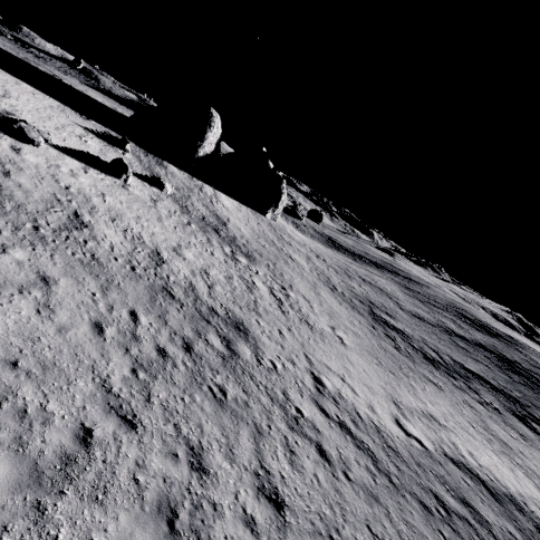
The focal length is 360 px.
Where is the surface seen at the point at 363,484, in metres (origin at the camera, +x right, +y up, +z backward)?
(3.04, -6.99, -11.11)

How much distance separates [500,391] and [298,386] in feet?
85.2

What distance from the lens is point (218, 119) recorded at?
127ft

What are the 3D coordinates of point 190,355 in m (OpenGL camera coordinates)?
(-2.71, -2.97, -12.48)

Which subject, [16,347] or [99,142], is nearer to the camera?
[16,347]

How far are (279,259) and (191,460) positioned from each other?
25361 millimetres

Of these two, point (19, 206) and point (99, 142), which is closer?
point (19, 206)

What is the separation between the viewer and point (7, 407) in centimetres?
741

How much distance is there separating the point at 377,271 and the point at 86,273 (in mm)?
71783

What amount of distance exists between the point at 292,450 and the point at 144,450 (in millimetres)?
4735

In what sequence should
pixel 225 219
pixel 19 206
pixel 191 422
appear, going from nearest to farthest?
pixel 191 422, pixel 19 206, pixel 225 219

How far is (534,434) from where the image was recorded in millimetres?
24366

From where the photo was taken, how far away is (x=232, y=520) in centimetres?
775

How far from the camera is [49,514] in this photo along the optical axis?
6159mm

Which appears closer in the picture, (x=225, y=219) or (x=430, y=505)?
(x=430, y=505)

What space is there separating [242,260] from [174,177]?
1248 cm

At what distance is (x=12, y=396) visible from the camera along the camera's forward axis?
7681mm

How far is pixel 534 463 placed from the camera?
19725 mm

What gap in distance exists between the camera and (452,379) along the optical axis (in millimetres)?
27303

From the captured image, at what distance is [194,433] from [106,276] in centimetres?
726

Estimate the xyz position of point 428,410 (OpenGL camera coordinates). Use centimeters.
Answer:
(928, -817, -1976)

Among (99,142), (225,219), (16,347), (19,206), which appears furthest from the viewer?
(225,219)

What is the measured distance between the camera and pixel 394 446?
562 inches
